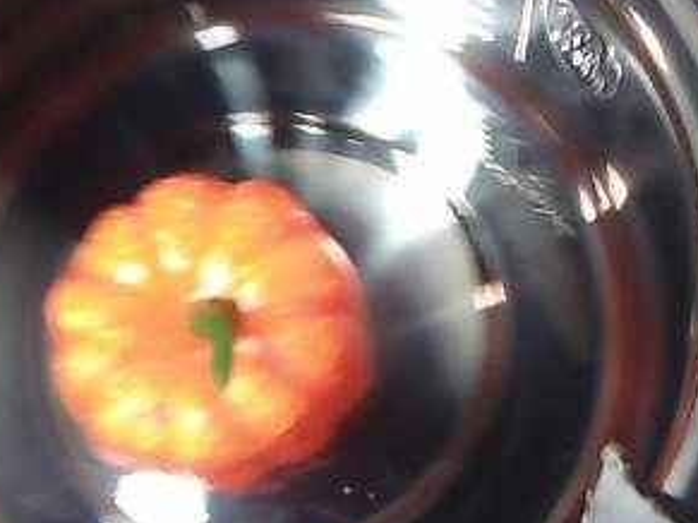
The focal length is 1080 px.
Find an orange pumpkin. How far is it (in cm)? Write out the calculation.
Location: (207, 305)
Opposite edges: (66, 402), (347, 262)
Apparent size = sqrt((347 - 66)^2 + (402 - 262)^2) = 314 px
True size ≈ 7.4 cm
Depth = focal length * true size / apparent size = 1080 * 7.4 / 314 = 25.5 cm
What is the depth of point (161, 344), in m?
0.250
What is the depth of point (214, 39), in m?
0.314
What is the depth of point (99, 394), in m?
0.253
